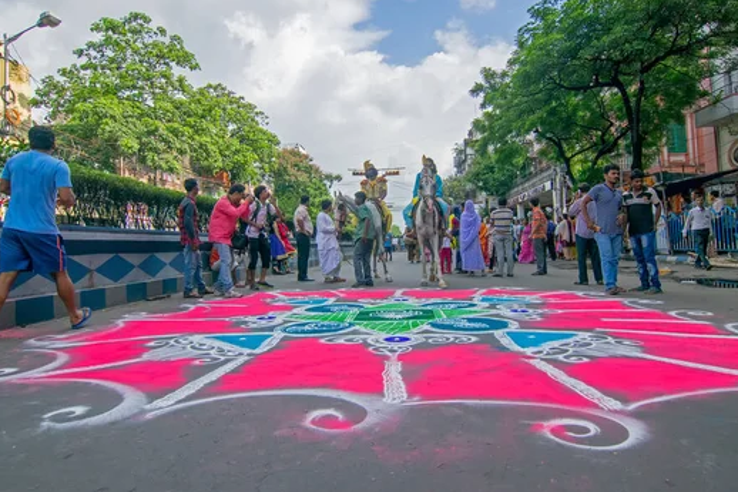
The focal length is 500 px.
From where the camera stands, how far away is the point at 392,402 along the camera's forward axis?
2.37 metres

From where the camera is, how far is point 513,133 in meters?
20.0

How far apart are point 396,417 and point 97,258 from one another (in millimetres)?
5605

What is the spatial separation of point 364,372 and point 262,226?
638 centimetres

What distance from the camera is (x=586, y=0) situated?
13884 mm

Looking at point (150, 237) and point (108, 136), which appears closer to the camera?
point (150, 237)

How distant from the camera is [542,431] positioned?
1973mm

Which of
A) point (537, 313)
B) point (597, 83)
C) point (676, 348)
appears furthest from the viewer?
point (597, 83)

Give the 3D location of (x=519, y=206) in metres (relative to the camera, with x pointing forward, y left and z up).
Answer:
(39.49, -12.07, 3.20)

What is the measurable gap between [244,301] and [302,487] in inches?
218

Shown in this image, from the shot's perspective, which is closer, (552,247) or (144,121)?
(552,247)

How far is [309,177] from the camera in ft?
166

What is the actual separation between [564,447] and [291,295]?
239 inches

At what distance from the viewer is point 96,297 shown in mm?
6315

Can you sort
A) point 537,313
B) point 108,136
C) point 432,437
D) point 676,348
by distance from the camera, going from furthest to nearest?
point 108,136 → point 537,313 → point 676,348 → point 432,437

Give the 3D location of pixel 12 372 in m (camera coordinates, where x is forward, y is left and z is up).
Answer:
(3.24, 2.24, -0.80)

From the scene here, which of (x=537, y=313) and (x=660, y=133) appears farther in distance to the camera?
(x=660, y=133)

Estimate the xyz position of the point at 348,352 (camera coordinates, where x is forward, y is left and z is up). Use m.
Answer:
(3.45, 0.14, -0.73)

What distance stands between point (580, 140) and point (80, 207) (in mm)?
20392

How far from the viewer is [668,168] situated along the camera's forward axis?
2482cm

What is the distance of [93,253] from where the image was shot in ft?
21.0

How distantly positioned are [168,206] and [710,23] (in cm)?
1327

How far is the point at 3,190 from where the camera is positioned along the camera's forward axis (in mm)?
4372
